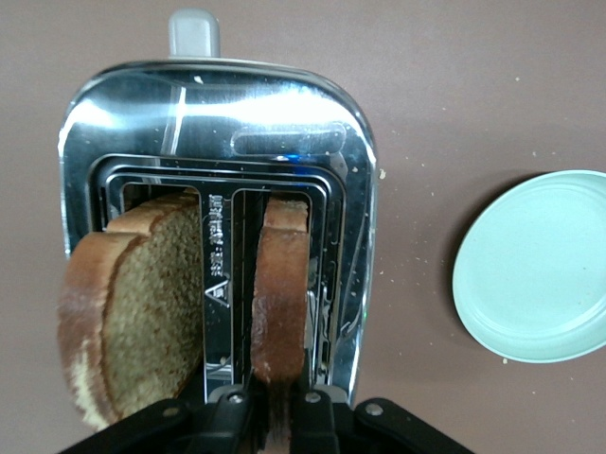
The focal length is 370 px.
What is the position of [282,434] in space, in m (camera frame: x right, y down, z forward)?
(-0.008, 0.072, 0.129)

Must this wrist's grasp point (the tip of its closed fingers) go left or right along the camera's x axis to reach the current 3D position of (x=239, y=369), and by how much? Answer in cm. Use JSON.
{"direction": "left", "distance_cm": 2.6}

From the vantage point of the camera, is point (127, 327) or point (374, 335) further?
point (374, 335)

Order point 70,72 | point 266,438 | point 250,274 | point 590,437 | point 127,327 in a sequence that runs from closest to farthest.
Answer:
point 266,438 → point 127,327 → point 250,274 → point 70,72 → point 590,437

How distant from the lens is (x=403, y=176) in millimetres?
346

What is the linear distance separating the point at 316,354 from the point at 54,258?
0.318 m

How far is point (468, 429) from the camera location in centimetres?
42.9

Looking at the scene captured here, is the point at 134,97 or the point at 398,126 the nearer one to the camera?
the point at 134,97

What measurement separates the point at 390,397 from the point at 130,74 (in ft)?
1.326

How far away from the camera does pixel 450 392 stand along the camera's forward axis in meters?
0.414

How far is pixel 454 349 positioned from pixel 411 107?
0.260 m

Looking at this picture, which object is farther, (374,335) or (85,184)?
(374,335)

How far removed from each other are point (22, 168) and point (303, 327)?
35.6cm

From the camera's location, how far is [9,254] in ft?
1.209

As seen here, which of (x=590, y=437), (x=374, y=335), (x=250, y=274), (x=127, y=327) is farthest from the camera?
(x=590, y=437)

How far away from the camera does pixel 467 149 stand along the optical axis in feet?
1.114

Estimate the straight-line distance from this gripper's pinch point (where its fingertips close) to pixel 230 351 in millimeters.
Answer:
41

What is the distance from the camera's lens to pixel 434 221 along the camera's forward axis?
0.358 m

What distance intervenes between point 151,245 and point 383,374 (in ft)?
1.074

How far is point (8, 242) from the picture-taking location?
36.5 cm

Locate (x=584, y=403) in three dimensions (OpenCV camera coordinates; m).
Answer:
(0.321, 0.199, 0.419)

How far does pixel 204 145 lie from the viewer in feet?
0.520

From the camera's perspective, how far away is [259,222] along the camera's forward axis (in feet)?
0.599

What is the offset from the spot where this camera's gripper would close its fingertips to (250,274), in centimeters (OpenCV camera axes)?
(-1.8, -4.0, 2.3)

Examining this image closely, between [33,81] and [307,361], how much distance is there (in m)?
0.352

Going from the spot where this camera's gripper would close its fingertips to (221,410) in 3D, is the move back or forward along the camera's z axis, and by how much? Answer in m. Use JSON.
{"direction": "back", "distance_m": 0.053}

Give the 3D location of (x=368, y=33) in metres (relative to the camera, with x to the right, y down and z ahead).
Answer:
(0.054, -0.170, 0.313)
